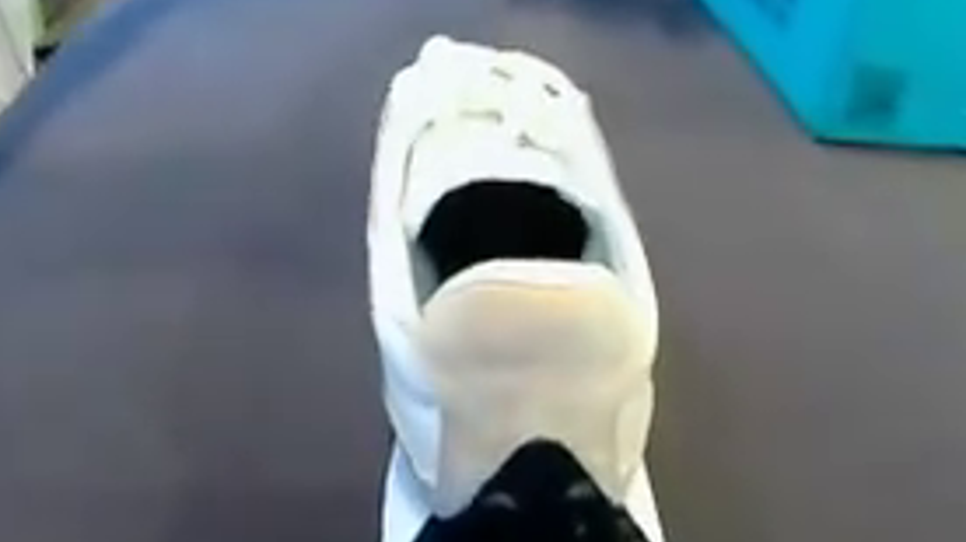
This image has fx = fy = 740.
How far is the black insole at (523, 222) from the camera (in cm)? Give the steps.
Real size: about 5.3 cm
Endpoints: (420, 238), (583, 213)
Size in the image = sqrt((583 - 420)^2 + (238 - 213)^2) = 165 px
Depth = focal length * real size / size in the image = 740 * 5.3 / 165 = 23.8 cm
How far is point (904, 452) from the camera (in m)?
0.287
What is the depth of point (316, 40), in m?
0.556
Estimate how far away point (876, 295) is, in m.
0.363
